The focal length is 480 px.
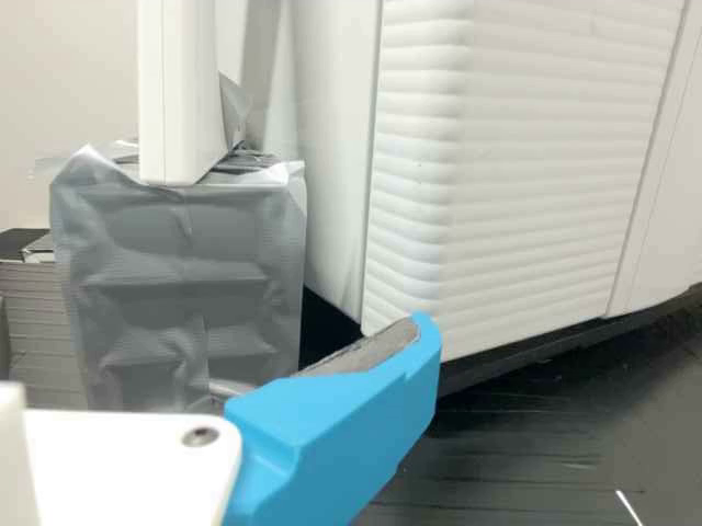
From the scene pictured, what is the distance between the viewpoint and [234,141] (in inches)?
10.47

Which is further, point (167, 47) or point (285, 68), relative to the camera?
point (285, 68)

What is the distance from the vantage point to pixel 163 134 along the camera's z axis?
18.3cm

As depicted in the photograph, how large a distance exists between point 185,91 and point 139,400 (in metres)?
0.14

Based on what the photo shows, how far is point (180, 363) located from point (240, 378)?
2.8 centimetres

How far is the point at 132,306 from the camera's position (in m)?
0.21

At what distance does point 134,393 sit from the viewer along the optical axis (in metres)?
0.22

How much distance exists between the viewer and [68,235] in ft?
0.63

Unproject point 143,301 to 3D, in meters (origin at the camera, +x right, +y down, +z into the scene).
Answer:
(-0.091, 0.017, 0.206)

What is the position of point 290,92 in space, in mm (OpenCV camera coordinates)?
(-35, -90, 254)

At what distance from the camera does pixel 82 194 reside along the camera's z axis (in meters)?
0.19

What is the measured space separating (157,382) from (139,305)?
40 mm

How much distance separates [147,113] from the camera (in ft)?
0.59

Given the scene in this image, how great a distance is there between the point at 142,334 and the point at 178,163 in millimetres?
79

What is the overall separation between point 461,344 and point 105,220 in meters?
0.15

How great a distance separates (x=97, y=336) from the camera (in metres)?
0.21

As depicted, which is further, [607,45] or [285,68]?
[285,68]

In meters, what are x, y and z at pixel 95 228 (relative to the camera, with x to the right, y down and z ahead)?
(-0.103, -0.014, 0.192)

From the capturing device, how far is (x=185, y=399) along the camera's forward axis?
22.5 centimetres
